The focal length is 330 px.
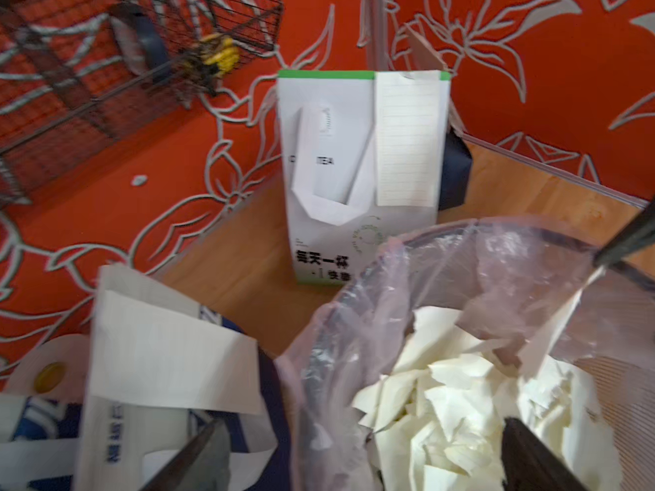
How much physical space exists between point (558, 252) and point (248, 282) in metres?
0.458

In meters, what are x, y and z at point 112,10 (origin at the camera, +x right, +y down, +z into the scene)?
(-0.222, -0.232, 0.380)

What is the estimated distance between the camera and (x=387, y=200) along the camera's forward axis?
403 mm

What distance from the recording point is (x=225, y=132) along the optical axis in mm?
619

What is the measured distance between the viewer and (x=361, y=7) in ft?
2.370

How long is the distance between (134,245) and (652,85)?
34.54 inches

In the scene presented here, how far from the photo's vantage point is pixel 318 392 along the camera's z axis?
0.183 metres

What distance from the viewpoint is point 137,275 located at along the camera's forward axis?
0.274 meters

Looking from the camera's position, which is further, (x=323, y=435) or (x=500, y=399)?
(x=500, y=399)

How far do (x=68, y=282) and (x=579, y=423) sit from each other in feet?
2.131

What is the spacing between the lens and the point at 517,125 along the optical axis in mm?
675

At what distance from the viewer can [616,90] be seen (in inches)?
20.42

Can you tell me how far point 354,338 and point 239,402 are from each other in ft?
0.462

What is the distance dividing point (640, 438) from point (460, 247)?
0.544 feet

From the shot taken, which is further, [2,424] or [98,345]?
[2,424]

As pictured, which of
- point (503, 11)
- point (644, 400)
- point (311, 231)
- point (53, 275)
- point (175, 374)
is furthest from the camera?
point (503, 11)

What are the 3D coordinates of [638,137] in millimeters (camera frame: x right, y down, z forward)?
(555, -180, 534)

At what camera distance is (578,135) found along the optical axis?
60.1cm

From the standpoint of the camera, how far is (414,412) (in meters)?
0.290

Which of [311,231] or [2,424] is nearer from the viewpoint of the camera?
[2,424]

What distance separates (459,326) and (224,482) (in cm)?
24.5

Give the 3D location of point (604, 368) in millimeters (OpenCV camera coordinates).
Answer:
(199, 83, 217)

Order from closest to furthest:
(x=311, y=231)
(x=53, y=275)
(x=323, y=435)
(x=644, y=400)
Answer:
(x=323, y=435), (x=644, y=400), (x=311, y=231), (x=53, y=275)
